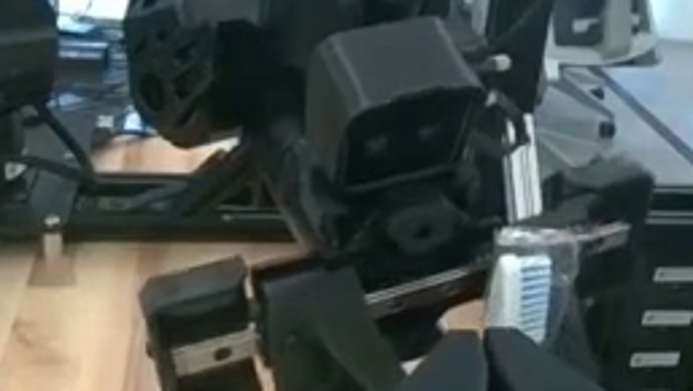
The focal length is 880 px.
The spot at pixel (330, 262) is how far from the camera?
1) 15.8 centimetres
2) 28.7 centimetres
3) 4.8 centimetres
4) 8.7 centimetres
2

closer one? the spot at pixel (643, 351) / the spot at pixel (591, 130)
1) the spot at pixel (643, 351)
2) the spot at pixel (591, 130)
1

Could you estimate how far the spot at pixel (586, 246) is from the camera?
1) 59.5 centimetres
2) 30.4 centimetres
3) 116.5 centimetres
2

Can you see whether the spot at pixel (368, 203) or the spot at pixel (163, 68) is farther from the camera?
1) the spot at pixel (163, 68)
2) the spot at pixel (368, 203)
1

